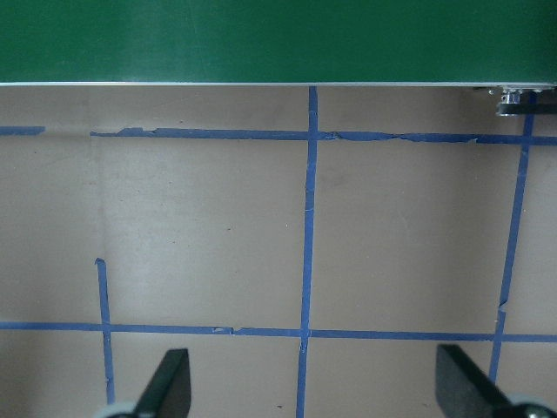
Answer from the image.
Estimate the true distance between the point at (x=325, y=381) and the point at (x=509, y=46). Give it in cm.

about 42.3 cm

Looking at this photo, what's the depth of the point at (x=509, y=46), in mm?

about 361 mm

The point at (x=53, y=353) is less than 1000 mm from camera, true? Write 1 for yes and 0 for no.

1

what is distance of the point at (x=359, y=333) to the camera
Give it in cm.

about 49.6 cm

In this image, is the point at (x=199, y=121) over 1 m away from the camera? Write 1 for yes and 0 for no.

0

